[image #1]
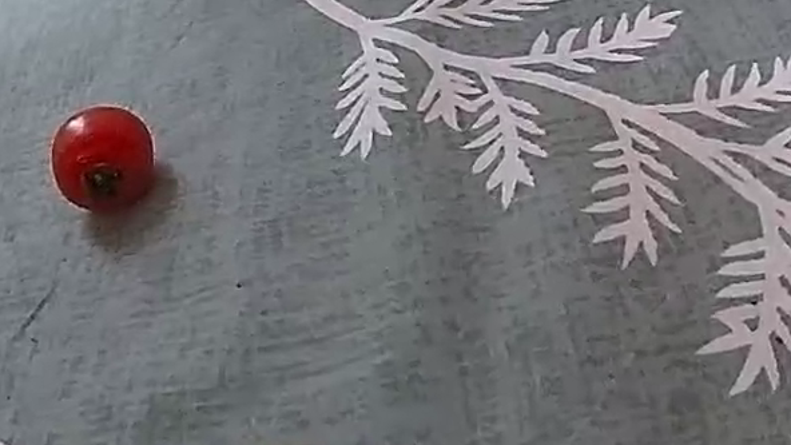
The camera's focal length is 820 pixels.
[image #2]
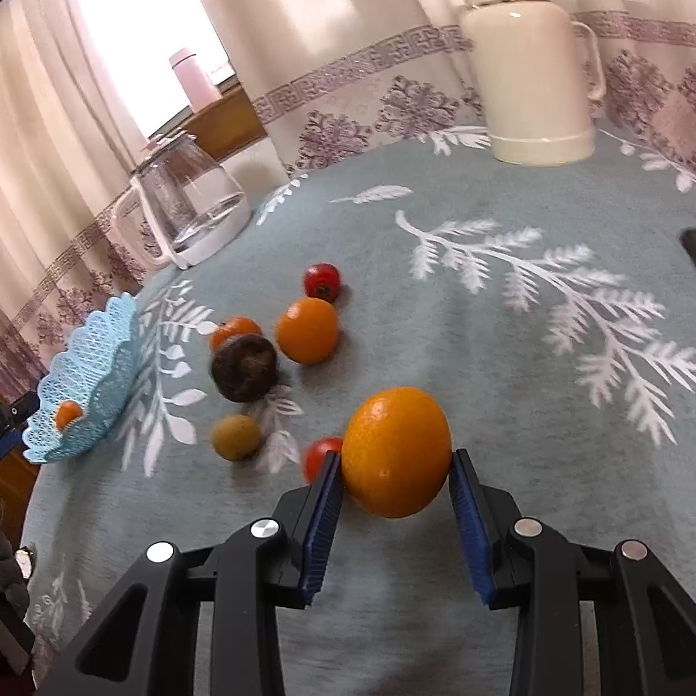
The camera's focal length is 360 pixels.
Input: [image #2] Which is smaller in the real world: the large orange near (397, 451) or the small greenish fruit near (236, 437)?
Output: small greenish fruit
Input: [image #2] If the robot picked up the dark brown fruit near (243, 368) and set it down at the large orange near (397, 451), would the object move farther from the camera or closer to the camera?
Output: closer
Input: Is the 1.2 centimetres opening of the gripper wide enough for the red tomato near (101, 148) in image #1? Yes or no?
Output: no
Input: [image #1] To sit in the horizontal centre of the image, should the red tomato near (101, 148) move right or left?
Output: right
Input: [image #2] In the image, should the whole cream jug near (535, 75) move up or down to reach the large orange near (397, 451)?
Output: down
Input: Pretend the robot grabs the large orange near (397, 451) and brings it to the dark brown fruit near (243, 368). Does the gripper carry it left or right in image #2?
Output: left
